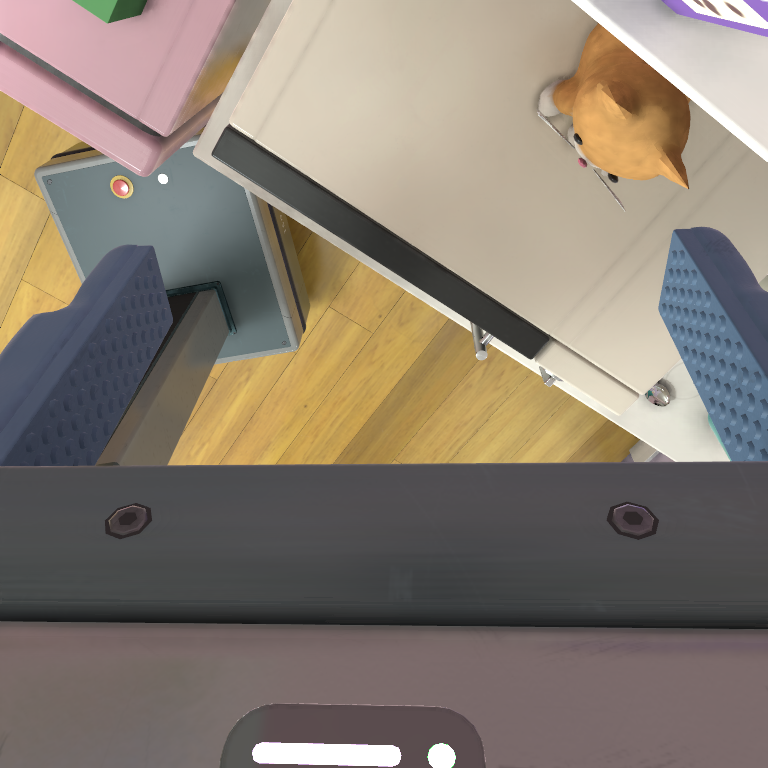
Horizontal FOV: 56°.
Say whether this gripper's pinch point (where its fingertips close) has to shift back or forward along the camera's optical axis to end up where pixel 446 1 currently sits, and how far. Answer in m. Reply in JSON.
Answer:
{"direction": "forward", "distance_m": 0.377}

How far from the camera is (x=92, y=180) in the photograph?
1495mm

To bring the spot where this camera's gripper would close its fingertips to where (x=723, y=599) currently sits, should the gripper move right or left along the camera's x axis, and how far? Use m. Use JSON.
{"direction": "right", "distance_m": 0.024}

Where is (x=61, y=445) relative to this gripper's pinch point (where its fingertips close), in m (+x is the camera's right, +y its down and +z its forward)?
(-0.059, 0.034, -0.042)

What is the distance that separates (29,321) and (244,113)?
49.6cm

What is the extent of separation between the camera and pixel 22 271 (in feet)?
6.19

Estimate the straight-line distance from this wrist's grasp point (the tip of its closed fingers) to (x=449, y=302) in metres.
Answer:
0.51

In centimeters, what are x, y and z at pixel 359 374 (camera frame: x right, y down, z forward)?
(-6.8, -2.6, 201.8)

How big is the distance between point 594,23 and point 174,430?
96.2 centimetres

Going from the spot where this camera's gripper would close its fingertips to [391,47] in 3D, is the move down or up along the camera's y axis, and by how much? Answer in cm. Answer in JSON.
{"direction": "up", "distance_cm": 23.4}

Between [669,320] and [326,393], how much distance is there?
191.2 cm

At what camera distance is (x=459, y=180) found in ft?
1.99

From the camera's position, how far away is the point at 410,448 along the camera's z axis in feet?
7.04

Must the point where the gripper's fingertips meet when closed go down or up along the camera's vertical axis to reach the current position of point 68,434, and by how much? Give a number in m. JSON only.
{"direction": "down", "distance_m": 0.032}

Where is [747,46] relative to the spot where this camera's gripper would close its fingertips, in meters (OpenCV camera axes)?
(0.138, -0.110, 0.126)

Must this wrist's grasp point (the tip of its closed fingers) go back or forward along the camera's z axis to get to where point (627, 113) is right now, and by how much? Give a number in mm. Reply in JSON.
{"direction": "forward", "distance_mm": 257}

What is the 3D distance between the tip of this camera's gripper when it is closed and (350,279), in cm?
173.0

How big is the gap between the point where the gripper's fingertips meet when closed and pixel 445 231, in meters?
0.48

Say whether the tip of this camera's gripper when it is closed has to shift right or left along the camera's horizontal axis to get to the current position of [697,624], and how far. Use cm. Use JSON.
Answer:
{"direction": "right", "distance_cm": 2.2}

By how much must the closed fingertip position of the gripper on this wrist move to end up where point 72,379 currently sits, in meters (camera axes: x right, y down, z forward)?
(-0.058, 0.023, -0.039)
